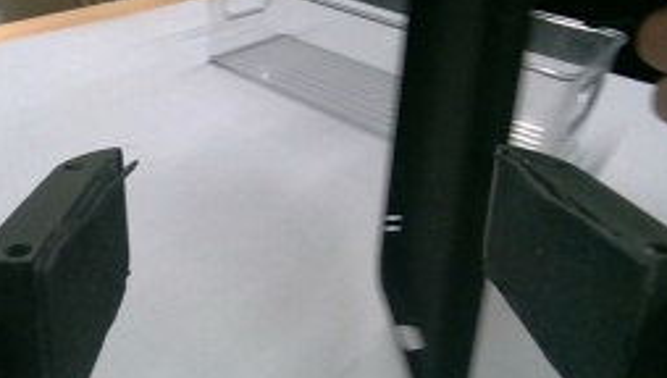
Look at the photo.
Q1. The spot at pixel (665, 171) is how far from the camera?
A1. approximately 37.6 centimetres

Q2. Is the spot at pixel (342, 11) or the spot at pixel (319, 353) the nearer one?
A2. the spot at pixel (319, 353)

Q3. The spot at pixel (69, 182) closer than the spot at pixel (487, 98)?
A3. yes

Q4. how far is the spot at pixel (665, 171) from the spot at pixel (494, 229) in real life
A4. approximately 31.5 centimetres

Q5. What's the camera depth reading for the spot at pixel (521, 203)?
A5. approximately 9.6 centimetres

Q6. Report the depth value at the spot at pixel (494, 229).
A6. approximately 11.1 centimetres

